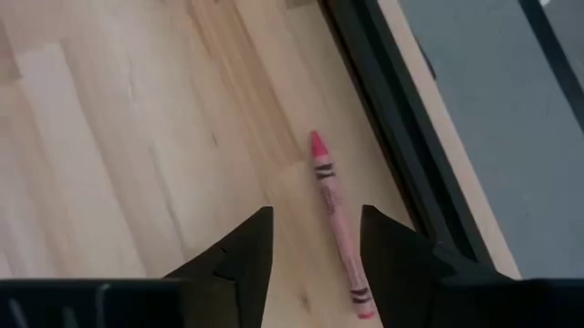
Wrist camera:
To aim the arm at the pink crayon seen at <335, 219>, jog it 13 millimetres right and 22 millimetres down.
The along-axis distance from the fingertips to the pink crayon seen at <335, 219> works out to 35 millimetres.
